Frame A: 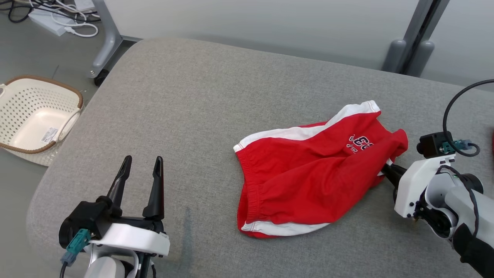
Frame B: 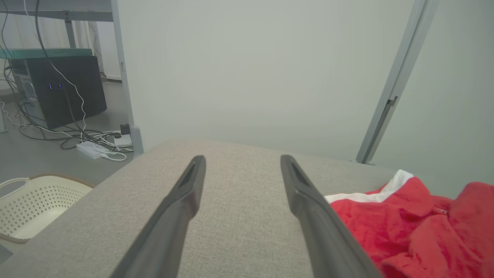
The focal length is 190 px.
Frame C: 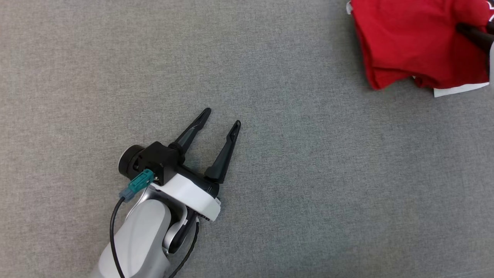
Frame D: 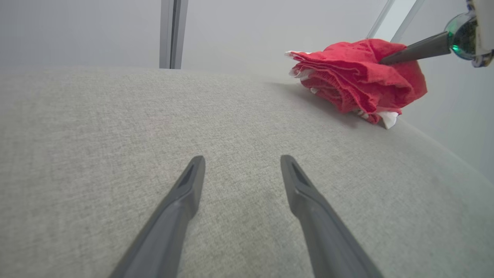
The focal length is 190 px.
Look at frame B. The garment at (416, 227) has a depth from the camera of 22.1 cm.
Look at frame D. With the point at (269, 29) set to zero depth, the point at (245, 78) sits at -35.3 cm.
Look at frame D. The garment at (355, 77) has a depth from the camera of 25.3 cm.
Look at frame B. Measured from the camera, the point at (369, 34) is 59.0 cm away.
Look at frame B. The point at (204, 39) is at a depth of 65.6 cm.
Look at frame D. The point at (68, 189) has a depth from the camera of 8.8 cm.
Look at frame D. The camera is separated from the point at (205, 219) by 9.8 cm.
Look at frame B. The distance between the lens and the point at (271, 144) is 77.9 cm.
